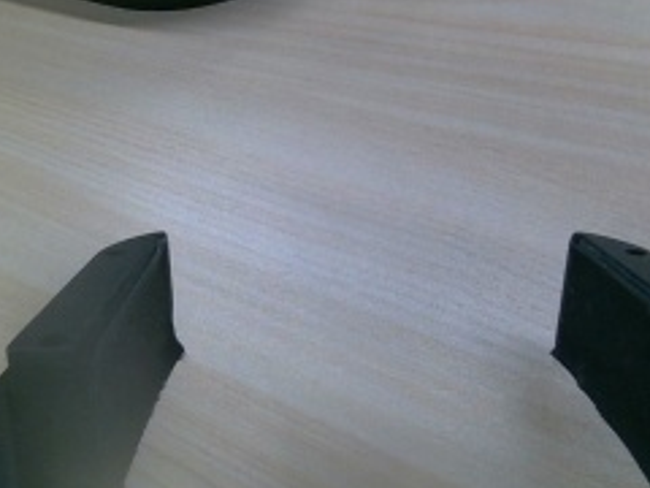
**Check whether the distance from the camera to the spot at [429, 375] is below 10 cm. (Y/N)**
N

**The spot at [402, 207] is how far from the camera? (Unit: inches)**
approximately 5.9 in

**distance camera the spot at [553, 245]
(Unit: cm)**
approximately 14.0 cm

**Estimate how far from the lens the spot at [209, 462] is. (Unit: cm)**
approximately 14.0 cm

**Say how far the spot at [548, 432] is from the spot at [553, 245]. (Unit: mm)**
approximately 42 mm

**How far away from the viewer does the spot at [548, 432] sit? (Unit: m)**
approximately 0.127 m

